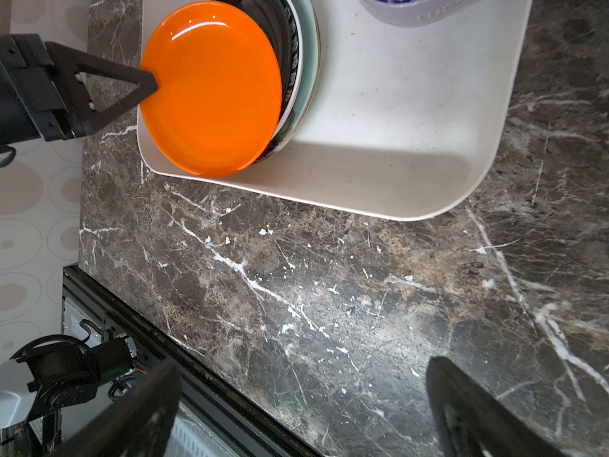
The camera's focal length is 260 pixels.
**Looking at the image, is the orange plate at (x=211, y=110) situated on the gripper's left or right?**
left

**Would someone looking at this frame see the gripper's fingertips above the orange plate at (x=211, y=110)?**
no

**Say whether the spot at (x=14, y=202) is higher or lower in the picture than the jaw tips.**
higher

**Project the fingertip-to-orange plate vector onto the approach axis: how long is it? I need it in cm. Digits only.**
23.3

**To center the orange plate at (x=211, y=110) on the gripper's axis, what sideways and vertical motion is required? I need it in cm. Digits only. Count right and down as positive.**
-9.4, -6.8

